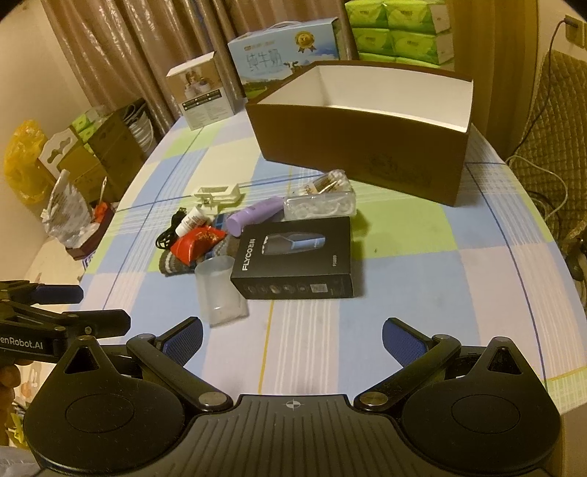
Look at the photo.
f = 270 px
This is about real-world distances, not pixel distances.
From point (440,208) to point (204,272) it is 31.8 centimeters.
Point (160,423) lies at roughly 4.5 centimeters from the camera.
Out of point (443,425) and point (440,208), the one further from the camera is point (440,208).
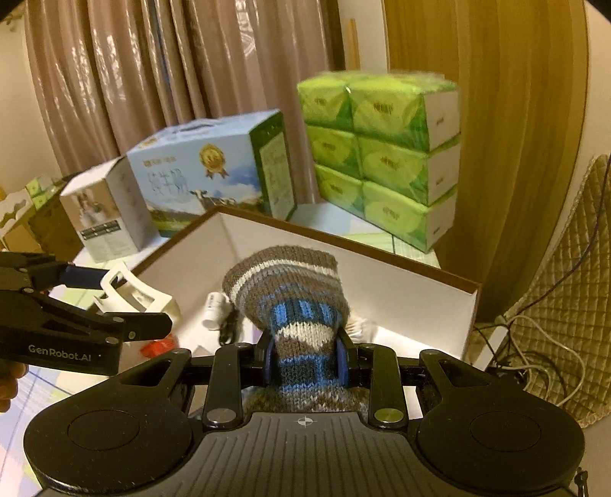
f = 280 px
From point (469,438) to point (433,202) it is 37.6 centimeters.
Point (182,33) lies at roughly 87.3 centimeters from the camera.
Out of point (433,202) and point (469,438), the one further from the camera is point (433,202).
